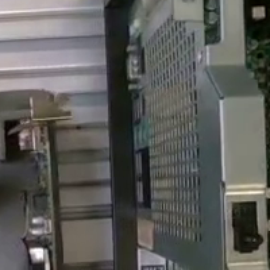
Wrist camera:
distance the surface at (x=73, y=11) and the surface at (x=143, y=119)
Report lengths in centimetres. Around 10.2 cm.
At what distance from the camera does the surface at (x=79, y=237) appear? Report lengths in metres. Approximately 0.367 m.
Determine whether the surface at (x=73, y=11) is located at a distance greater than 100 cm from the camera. No
